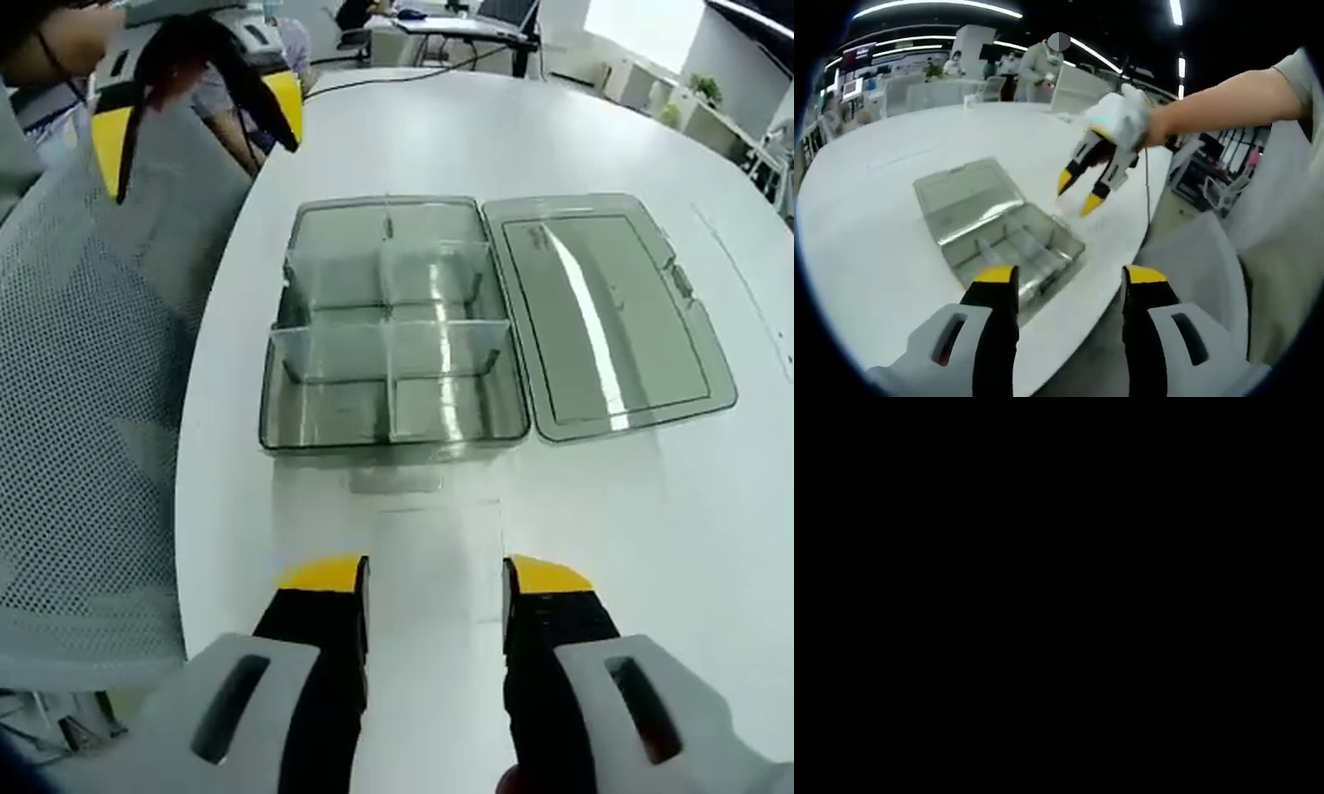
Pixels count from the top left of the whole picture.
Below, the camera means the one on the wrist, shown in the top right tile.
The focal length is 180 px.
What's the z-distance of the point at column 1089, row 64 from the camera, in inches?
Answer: The point at column 1089, row 64 sits about 155.4in away.
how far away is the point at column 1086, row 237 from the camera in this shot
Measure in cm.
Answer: 32.0cm or so.
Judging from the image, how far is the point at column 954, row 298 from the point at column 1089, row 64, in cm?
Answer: About 535.0cm apart.
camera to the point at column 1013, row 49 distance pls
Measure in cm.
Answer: About 284.7cm from the camera.
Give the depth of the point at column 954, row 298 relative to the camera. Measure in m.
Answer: Roughly 0.159m from the viewpoint.
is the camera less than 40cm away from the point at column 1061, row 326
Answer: Yes.
